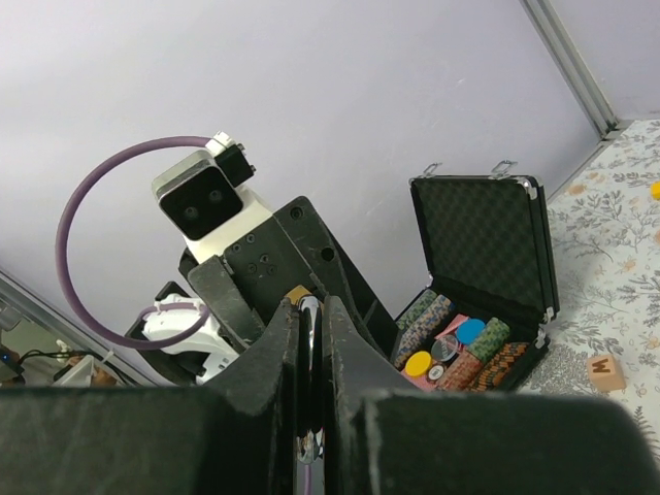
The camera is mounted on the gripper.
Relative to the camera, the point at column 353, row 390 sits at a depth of 2.9 inches.
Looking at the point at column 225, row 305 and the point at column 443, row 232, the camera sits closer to the point at column 225, row 305.
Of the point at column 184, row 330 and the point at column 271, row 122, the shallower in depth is the point at column 184, row 330.
